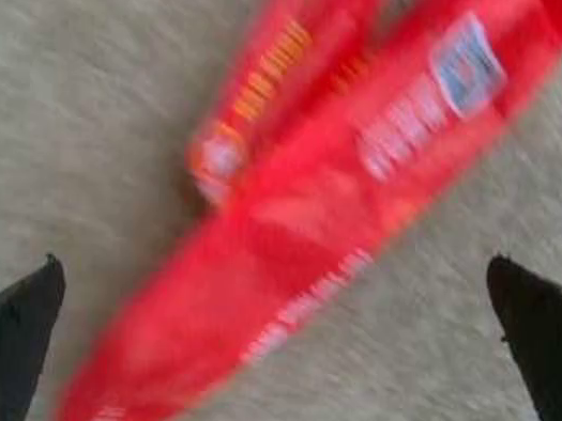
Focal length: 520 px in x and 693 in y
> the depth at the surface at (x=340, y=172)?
17.0 cm
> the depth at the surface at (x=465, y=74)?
17.6 cm
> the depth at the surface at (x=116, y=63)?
19.5 cm
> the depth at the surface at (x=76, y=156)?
19.4 cm
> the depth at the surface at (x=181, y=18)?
19.7 cm
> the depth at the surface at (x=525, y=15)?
17.7 cm
